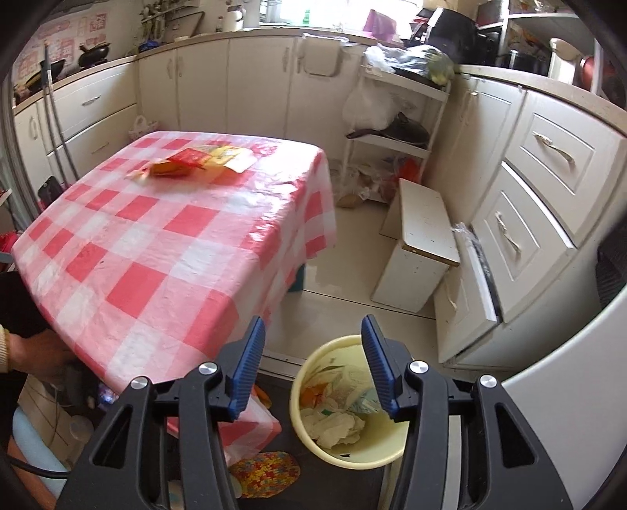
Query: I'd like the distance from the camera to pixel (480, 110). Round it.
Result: about 51 cm
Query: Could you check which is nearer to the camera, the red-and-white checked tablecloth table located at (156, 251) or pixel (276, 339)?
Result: the red-and-white checked tablecloth table located at (156, 251)
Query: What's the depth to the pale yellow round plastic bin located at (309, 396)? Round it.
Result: about 48 cm
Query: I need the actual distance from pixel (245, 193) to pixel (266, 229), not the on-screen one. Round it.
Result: about 9 cm
